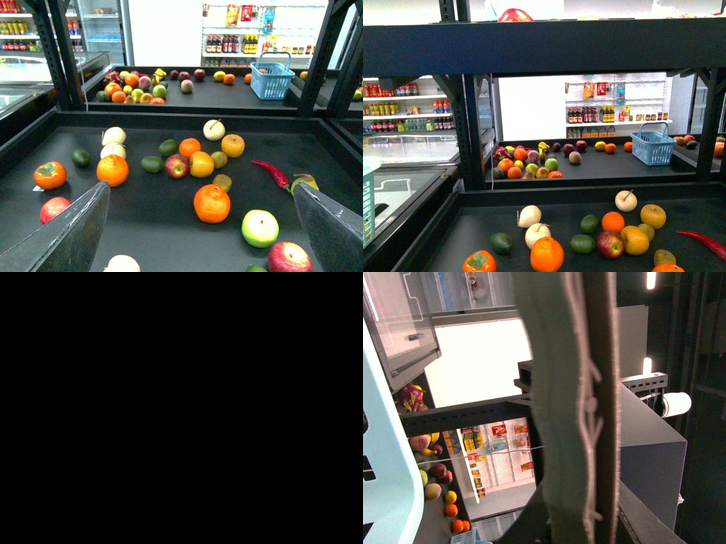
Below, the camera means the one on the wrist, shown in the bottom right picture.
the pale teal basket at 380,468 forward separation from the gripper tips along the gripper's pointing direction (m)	0.077
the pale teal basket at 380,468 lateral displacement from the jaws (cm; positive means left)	15.8
